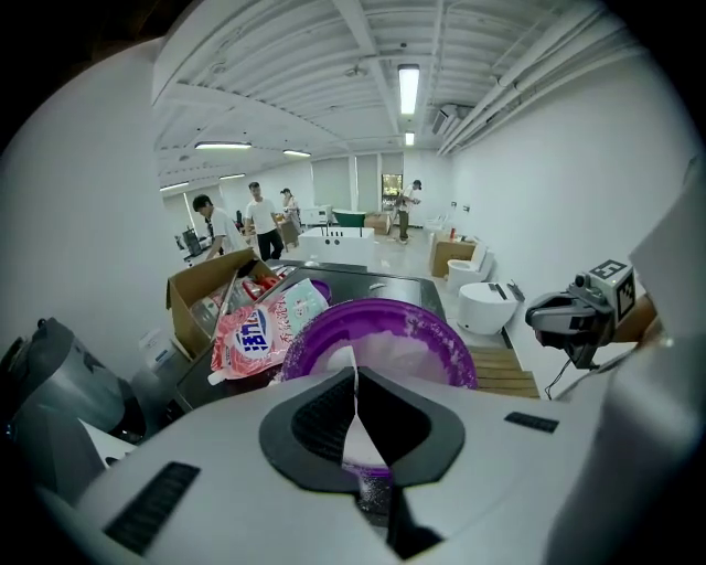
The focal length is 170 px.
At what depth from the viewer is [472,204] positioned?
253.7 cm

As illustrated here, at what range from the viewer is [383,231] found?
15.648 feet

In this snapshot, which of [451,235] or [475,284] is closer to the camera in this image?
[475,284]

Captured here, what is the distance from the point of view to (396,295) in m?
0.469

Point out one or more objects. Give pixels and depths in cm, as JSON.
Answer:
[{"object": "bowl", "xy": [441, 337], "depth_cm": 15.2}]

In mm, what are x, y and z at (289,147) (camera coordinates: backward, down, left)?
(-3571, -3719, 1698)

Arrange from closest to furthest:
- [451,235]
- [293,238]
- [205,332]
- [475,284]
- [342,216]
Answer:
[205,332]
[475,284]
[451,235]
[293,238]
[342,216]

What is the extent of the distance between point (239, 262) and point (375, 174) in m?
5.161

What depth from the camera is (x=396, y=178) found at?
451.8 centimetres

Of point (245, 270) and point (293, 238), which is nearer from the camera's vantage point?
point (245, 270)

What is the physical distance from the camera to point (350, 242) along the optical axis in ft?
9.758

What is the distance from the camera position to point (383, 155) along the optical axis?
431.6 cm

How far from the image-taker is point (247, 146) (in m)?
2.332

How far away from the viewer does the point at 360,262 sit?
308.8cm

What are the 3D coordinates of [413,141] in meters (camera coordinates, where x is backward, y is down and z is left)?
(-3.048, -3.351, -1.416)

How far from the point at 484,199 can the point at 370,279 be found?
2.906 meters

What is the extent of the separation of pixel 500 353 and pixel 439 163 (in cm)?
495.1

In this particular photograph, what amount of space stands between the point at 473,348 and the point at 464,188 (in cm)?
338.3
